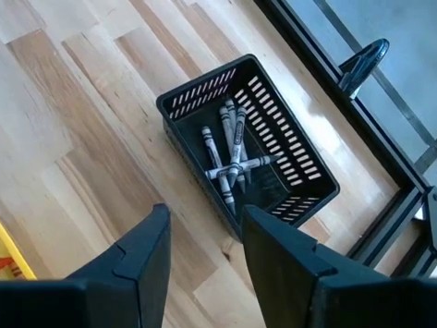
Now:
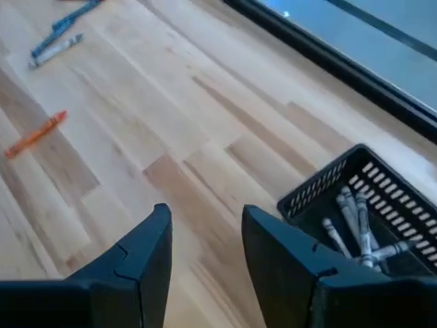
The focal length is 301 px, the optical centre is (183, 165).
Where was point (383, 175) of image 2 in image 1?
[265, 90]
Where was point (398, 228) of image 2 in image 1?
[266, 143]
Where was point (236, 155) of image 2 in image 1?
[127, 49]
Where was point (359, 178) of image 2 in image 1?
[244, 92]
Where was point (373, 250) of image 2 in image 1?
[242, 161]
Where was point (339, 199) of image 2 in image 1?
[222, 110]
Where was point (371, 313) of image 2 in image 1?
on the gripper
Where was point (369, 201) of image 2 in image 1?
[248, 116]
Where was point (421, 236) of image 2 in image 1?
[283, 153]
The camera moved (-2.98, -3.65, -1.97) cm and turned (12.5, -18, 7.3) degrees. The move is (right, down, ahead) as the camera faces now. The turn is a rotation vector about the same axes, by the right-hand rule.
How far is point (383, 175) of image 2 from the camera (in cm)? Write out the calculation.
Same point in image 1: (265, 90)
Lens distortion: small
Without the rotation = (265, 90) rotated by (-12.5, 18, -7.3) degrees = (367, 135)
Disparity in y = 135 - 175 = -40 px
Pixels from centre = 135 - 165 = -30 px
Depth = (focal length * move down - pixels from centre * move ahead) / disparity = (301 * (-3.65) - (-30) * (-1.97)) / (-40) = (-1098.65 - 59.1) / (-40) = -1157.75 / (-40) = 28.9 cm
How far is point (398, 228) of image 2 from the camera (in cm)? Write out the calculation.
Same point in image 1: (266, 143)
Lens distortion: small
Without the rotation = (266, 143) rotated by (-12.5, 18, -7.3) degrees = (383, 192)
Disparity in y = 192 - 228 = -36 px
Pixels from centre = 192 - 165 = 27 px
Depth = (focal length * move down - pixels from centre * move ahead) / disparity = (301 * (-3.65) - 27 * (-1.97)) / (-36) = (-1098.65 - (-53.19)) / (-36) = -1045.46 / (-36) = 29.0 cm
